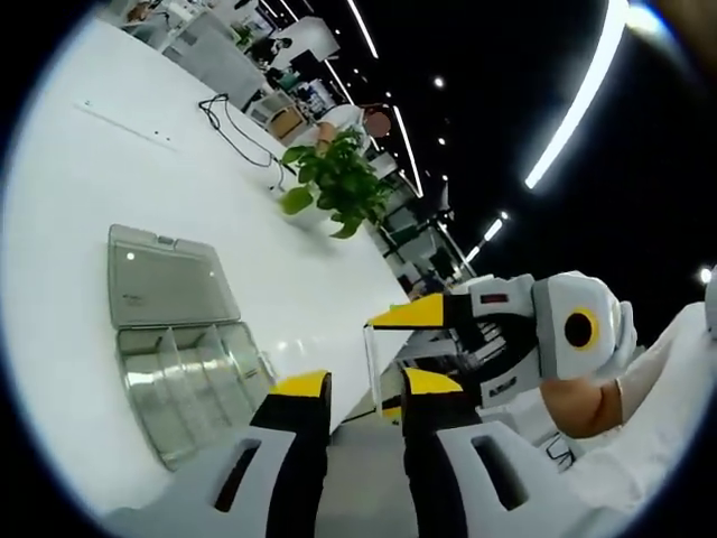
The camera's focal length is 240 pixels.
please estimate depth for point (440, 205) -> Roughly 213.2 cm from the viewpoint.
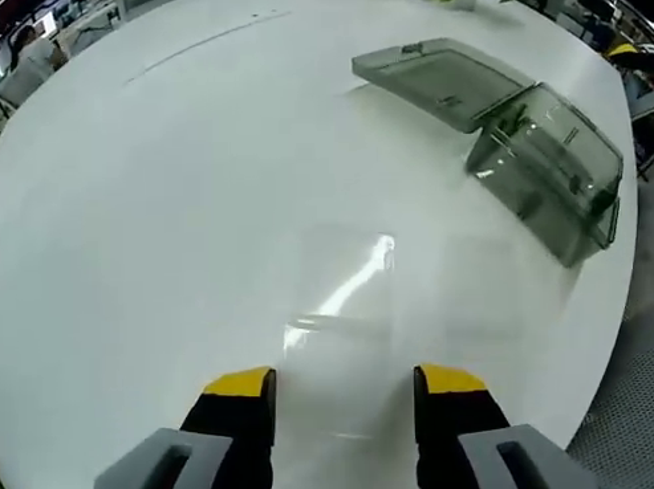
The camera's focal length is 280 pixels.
please estimate depth for point (305, 375) -> Roughly 12.3 cm from the viewpoint.
